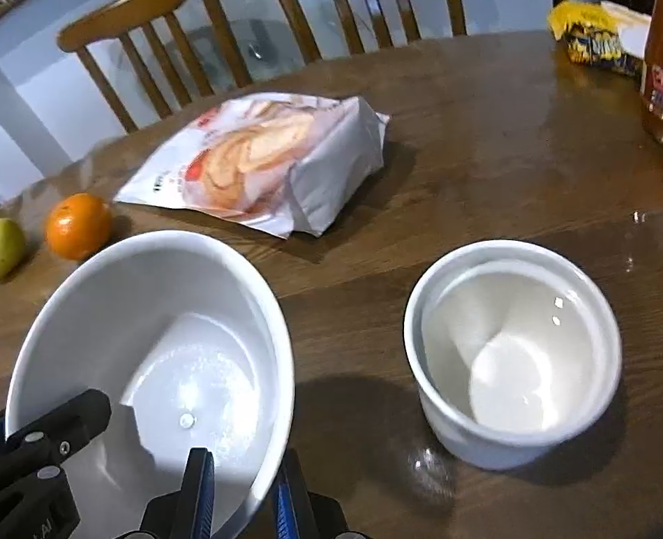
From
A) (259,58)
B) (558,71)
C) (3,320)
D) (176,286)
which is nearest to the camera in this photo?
(176,286)

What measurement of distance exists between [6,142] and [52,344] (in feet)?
4.28

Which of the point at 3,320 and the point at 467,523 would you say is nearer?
the point at 467,523

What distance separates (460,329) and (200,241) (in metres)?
0.12

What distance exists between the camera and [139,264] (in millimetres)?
145

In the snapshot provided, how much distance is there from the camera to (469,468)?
171 millimetres

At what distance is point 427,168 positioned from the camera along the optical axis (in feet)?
1.00

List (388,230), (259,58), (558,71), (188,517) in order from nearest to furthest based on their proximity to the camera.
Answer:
(188,517) → (388,230) → (558,71) → (259,58)

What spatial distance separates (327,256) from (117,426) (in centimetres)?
16.2

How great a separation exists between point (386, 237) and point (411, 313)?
0.392 feet

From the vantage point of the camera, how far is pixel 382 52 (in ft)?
1.50

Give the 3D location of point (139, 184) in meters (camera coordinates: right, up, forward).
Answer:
(-0.167, 0.082, 0.356)

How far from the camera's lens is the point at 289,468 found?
0.10m

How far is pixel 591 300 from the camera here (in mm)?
146

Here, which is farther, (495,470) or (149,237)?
(495,470)

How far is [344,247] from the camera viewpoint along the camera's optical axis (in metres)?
0.27

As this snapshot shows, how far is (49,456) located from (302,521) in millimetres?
83

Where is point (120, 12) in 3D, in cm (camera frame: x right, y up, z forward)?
(-45.3, 65.1, 81.9)

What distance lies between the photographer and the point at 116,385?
15.4 cm

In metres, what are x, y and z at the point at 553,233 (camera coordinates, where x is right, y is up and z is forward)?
(0.140, 0.028, 0.245)

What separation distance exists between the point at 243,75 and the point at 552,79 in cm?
80.8

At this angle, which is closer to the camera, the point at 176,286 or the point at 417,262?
the point at 176,286

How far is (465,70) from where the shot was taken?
39.7 cm
